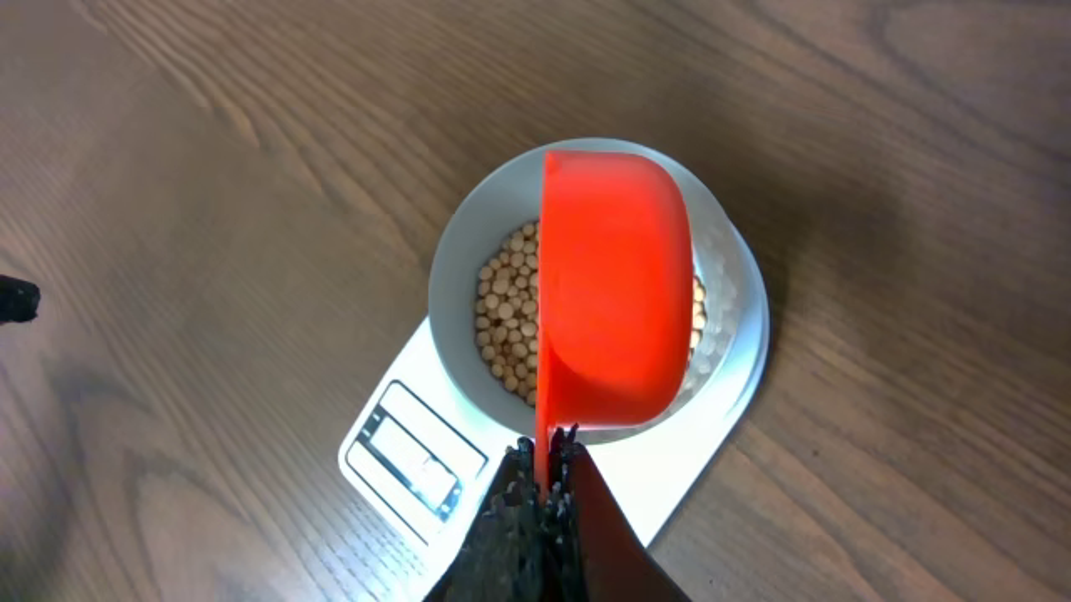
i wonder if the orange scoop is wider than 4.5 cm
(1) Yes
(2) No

2

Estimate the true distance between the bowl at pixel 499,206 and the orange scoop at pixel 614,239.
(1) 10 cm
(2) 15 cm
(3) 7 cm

2

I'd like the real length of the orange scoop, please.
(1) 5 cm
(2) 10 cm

1

